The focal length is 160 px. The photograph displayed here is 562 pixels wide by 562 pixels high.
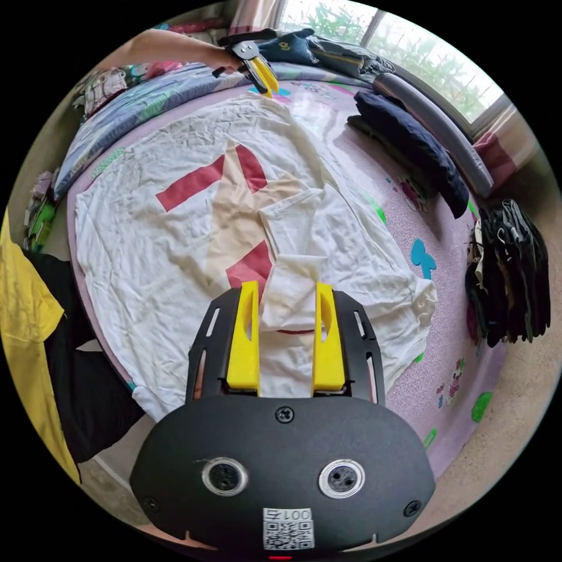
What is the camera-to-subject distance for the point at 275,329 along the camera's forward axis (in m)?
0.193

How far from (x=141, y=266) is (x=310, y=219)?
0.282 metres

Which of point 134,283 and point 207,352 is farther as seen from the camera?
point 134,283

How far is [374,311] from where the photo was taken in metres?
0.235

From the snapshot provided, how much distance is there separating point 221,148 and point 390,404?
2.058 ft

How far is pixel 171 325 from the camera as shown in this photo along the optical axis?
0.199 metres

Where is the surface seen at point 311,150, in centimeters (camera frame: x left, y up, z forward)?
(-5.8, 27.2, 26.0)

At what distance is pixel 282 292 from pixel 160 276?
0.605 feet

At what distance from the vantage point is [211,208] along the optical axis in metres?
0.225

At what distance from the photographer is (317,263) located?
0.201m

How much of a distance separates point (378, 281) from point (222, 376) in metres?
0.252

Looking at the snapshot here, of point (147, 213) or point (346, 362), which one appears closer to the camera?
point (346, 362)

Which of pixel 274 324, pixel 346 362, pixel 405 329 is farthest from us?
pixel 405 329

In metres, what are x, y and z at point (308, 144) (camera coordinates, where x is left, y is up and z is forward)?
(-0.053, 0.292, 0.261)

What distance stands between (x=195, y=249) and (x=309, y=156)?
0.919 feet

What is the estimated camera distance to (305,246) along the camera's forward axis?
243 millimetres

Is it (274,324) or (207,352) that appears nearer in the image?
(207,352)

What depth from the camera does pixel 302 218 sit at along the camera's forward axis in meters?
0.247

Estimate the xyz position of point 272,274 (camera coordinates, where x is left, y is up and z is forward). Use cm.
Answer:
(1.3, 1.5, 19.4)

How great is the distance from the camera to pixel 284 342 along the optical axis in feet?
0.711

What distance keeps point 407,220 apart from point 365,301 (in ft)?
0.883

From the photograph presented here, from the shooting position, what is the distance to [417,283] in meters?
0.238

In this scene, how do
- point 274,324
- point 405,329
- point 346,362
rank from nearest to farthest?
point 346,362
point 274,324
point 405,329
